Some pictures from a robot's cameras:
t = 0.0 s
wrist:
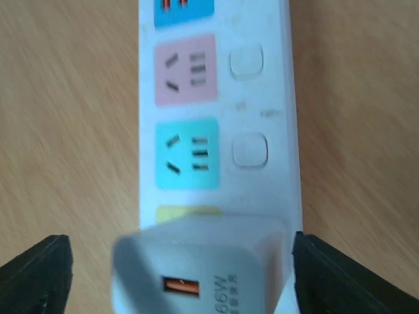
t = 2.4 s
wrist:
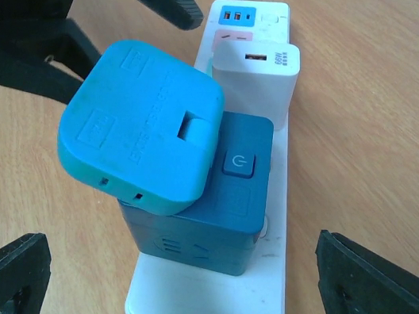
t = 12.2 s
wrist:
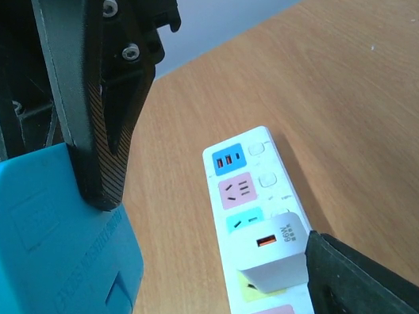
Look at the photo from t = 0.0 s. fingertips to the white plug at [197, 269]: 0.008 metres
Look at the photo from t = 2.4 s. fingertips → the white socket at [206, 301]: 0.074 metres
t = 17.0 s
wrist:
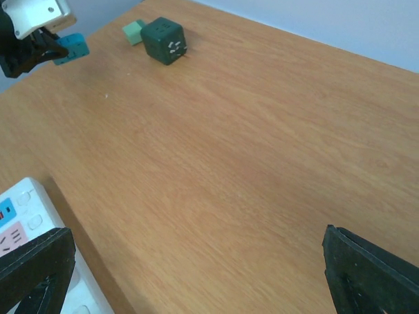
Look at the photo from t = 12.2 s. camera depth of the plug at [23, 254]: 0.052 metres
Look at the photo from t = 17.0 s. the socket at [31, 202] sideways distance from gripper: Left by 0.204 metres
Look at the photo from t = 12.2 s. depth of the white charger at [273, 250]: 0.195 metres
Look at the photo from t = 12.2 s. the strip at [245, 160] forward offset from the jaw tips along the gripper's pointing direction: 0.210 metres
